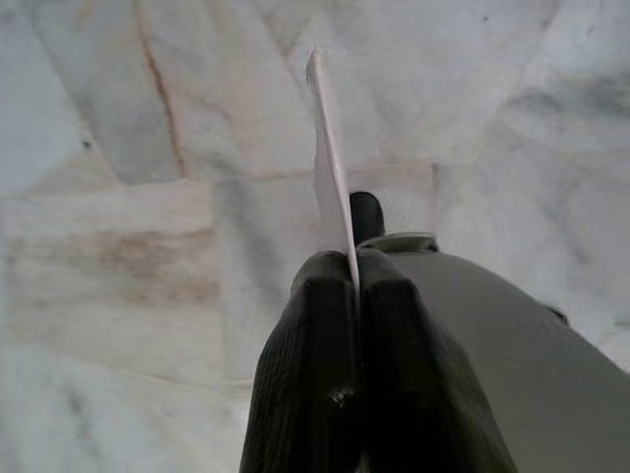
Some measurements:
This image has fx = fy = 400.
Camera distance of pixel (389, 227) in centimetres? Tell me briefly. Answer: 61.6 cm or so.
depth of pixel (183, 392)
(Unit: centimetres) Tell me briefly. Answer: 63.3 cm, roughly.
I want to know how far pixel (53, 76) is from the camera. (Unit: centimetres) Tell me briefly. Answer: Depth: 63.0 cm.
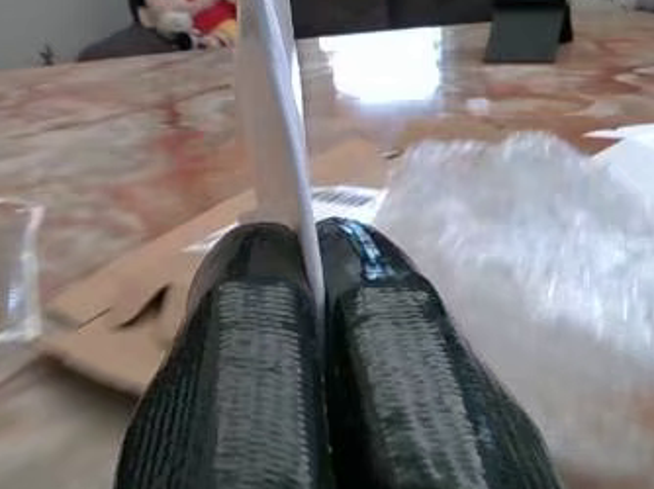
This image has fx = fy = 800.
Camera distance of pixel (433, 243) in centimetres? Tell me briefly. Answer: 20.6 cm or so.
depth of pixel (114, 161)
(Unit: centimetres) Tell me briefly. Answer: 56.5 cm, roughly.
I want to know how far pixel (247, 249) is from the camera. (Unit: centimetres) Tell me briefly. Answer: Depth: 8.2 cm.
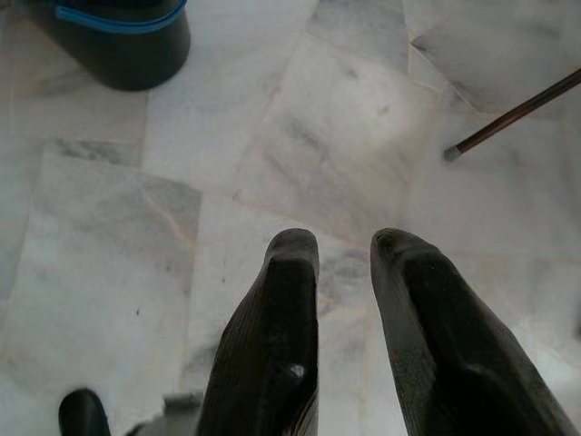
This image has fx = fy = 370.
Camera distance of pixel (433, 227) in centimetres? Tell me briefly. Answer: 73.2 cm or so.
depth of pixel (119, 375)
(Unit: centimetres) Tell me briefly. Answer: 63.9 cm, roughly.
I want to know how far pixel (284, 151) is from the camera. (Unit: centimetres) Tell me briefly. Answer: Depth: 72.9 cm.
